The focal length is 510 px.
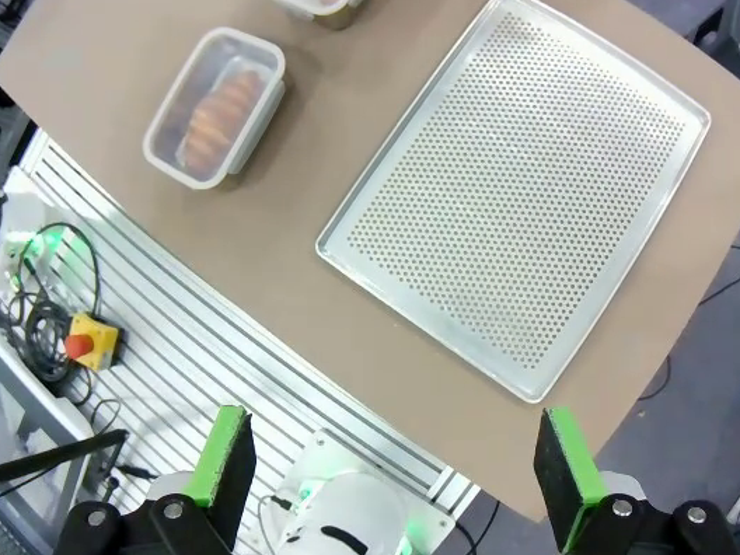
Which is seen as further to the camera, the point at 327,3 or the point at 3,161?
the point at 3,161

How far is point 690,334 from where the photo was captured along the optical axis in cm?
127.5

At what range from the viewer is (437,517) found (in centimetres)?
66.7

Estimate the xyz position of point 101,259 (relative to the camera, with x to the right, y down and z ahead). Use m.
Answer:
(-0.477, -0.029, 0.818)

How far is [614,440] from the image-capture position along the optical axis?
130.5 centimetres

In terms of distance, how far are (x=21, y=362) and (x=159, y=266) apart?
359 millimetres

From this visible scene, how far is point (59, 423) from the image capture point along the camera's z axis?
29.57 inches

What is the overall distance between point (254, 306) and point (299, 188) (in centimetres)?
15.0

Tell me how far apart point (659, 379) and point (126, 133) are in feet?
4.708

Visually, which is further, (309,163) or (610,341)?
(309,163)

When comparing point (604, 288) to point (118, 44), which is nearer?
point (604, 288)

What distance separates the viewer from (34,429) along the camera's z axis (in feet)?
2.511

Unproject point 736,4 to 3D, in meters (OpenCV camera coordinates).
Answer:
(0.915, -0.691, 0.904)

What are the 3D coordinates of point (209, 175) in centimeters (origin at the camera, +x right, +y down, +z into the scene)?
(-20.1, -12.6, 60.6)

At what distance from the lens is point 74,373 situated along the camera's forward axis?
0.813m

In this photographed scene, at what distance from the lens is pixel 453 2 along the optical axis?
22.33 inches

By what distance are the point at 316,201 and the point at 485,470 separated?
36.7 cm

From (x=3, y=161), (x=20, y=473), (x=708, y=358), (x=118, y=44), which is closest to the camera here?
(x=20, y=473)

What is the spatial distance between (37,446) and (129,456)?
19.6 centimetres

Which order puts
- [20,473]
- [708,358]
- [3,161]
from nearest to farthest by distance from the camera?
[20,473] → [708,358] → [3,161]

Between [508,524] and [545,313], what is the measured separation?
111.3 centimetres

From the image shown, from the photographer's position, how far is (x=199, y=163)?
598 mm

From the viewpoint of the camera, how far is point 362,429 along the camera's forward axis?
711mm
